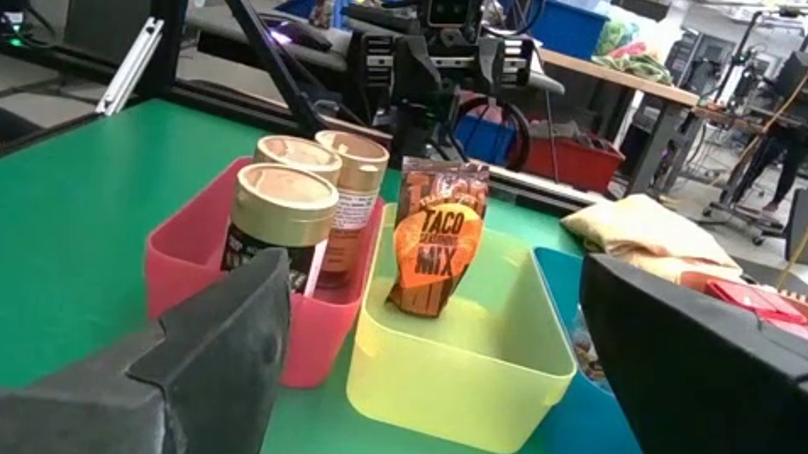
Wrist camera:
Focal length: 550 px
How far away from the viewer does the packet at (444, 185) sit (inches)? 15.2 in
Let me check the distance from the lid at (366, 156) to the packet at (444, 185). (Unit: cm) 8.5 cm
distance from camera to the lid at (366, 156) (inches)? 17.5 in
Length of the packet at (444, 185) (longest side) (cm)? 11.4 cm
